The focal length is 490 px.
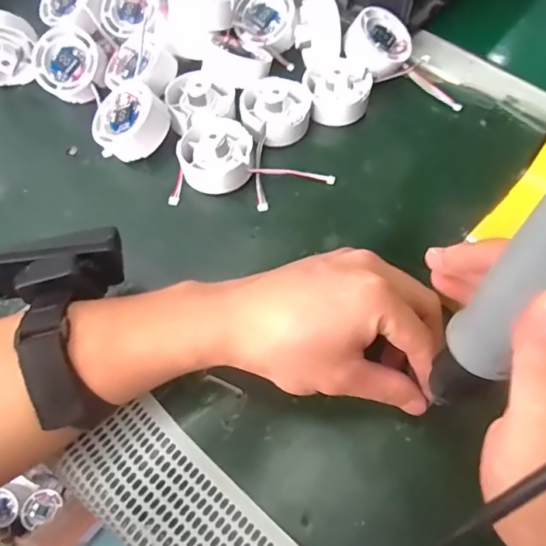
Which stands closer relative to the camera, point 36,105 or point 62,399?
point 62,399

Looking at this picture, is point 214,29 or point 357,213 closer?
point 357,213

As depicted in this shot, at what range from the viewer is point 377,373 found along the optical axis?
259mm

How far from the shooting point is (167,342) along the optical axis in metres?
0.248

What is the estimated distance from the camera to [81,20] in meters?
0.419

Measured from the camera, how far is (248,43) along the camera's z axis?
1.373 feet

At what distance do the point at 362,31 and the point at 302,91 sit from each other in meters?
0.071

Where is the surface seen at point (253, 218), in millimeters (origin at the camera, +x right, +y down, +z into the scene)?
(-14, -40, 359)

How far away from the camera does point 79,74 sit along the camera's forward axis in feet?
1.309

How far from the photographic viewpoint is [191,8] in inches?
15.69

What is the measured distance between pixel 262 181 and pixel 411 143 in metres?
0.121

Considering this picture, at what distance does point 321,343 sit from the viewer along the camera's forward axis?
0.792 ft

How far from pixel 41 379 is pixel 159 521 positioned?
3.75 inches

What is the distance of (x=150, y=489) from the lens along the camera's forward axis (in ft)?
0.878

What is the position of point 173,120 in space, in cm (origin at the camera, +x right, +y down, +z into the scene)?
(-7.7, -11.8, 38.0)

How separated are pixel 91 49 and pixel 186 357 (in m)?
0.285

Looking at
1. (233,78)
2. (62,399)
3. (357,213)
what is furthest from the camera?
(233,78)

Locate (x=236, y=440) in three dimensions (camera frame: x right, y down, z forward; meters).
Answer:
(-0.020, 0.092, 0.278)

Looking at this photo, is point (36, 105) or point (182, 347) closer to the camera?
point (182, 347)

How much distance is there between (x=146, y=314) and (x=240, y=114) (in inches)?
7.79

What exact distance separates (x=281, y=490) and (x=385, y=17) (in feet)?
1.227

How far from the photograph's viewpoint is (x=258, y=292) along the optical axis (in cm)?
25.7

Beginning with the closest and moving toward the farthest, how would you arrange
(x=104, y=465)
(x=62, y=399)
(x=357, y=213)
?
(x=62, y=399) → (x=104, y=465) → (x=357, y=213)
